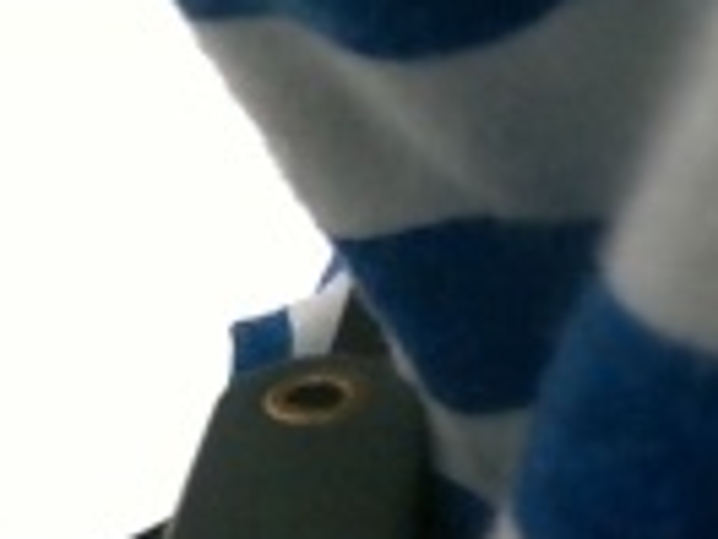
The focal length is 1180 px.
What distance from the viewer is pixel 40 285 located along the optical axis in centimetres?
31.4

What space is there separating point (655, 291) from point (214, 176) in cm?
30.0

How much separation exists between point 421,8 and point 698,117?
0.013m

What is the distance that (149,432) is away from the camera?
0.938 ft

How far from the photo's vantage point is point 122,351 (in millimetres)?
301

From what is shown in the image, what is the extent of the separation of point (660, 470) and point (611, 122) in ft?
0.049

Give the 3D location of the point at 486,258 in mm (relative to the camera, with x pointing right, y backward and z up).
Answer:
(7, -59, 1)

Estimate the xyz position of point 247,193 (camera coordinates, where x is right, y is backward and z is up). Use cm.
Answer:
(-2.8, -33.7, 2.0)

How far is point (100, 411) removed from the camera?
0.952ft

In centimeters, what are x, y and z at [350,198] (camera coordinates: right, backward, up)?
(0.0, -6.2, 0.4)

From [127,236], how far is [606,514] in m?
0.286

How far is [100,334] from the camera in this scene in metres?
0.304

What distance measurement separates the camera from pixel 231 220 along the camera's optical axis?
0.329m

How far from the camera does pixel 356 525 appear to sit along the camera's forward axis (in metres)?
0.071

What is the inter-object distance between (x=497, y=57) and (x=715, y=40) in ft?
0.036

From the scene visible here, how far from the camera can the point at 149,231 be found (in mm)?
326

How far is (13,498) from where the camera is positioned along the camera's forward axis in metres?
0.276
